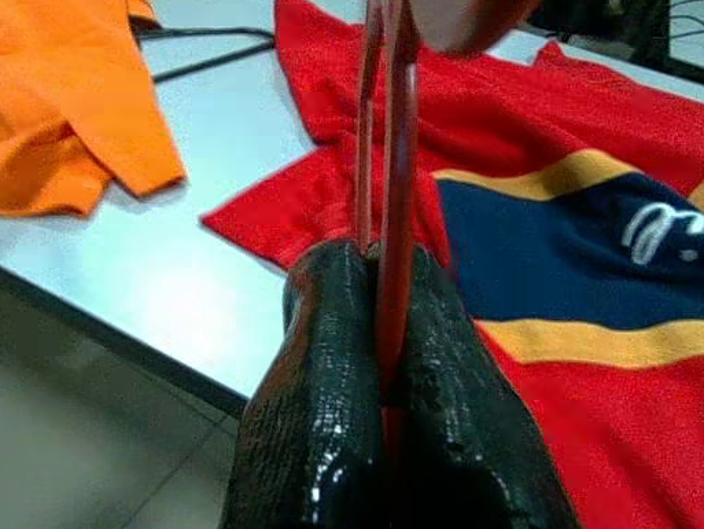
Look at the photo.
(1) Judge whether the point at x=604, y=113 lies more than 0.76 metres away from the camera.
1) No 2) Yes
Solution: 1
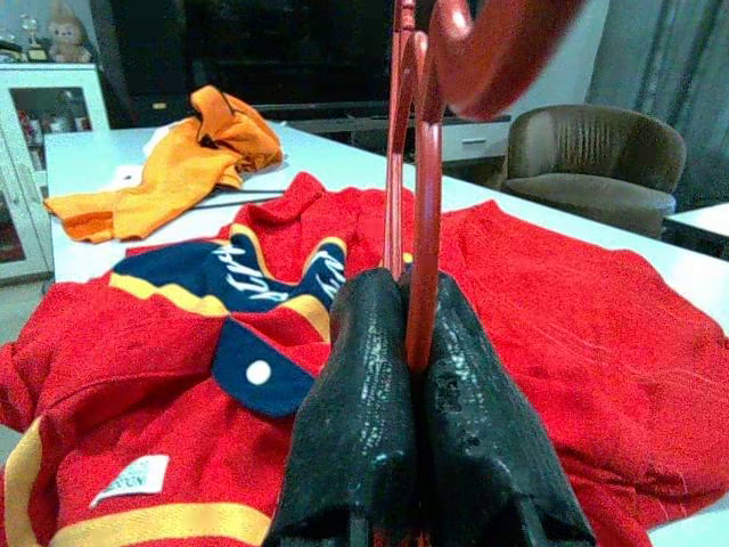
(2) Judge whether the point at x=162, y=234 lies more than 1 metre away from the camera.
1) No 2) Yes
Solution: 1
